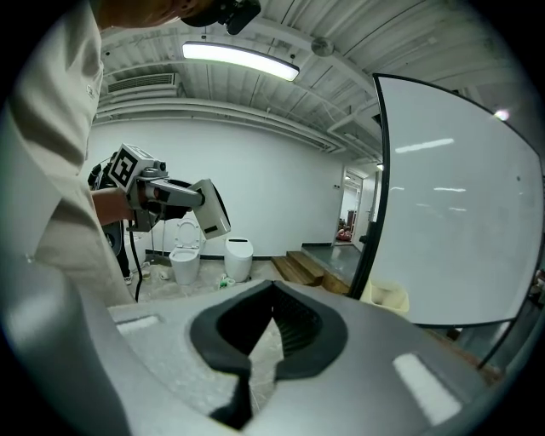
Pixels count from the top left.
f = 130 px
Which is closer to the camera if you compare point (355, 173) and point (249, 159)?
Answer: point (249, 159)
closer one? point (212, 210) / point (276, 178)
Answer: point (212, 210)
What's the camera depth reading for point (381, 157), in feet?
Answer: 7.8
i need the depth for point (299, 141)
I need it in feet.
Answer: 8.0
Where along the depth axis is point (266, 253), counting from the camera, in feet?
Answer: 8.3
